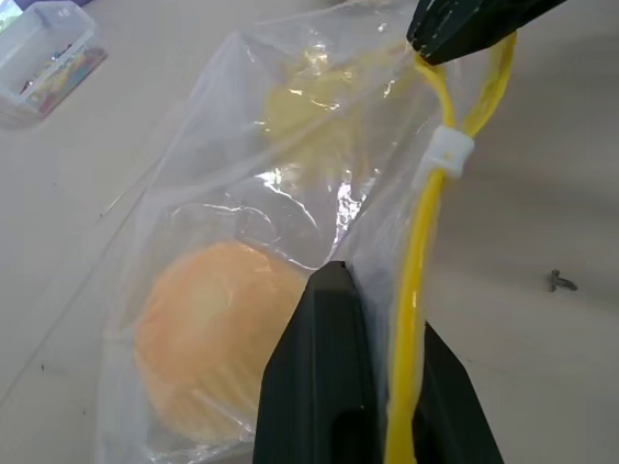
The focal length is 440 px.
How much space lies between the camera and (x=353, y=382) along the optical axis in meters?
0.063

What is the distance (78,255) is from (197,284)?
0.115 meters

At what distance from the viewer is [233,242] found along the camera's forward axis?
15.2 centimetres

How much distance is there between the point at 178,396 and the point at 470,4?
0.131m

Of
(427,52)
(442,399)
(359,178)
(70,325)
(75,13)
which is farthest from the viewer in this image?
(75,13)

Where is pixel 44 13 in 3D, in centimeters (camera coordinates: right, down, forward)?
(-24.7, -20.4, 39.8)

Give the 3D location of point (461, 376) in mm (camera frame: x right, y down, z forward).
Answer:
(24, 23, 67)

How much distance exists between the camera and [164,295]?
0.158 m

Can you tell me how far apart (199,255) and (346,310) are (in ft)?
0.319

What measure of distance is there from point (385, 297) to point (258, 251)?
7.9cm

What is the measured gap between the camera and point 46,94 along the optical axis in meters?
0.352

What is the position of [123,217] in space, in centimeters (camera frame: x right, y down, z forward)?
(-9.9, -0.7, 22.8)

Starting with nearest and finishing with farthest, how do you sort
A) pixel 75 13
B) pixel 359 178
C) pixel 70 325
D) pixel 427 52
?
pixel 427 52
pixel 359 178
pixel 70 325
pixel 75 13

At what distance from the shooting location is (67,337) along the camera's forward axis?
0.198m

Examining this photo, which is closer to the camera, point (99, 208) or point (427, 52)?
point (427, 52)

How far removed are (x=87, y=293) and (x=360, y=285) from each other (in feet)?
0.581

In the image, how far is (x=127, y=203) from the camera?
232 millimetres

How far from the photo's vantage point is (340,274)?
8.4 cm

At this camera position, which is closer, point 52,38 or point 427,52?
point 427,52

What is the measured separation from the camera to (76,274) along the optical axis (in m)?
0.220

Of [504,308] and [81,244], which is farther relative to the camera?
[81,244]

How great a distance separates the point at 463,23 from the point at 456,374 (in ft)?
0.261

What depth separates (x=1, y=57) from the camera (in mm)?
395
